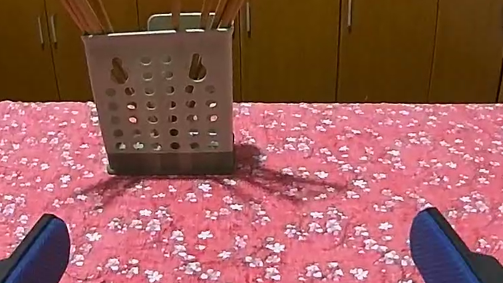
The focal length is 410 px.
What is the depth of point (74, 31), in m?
1.489
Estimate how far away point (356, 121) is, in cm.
49.0
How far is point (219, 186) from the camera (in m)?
0.372
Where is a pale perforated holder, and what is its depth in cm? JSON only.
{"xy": [162, 86], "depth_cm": 35.6}
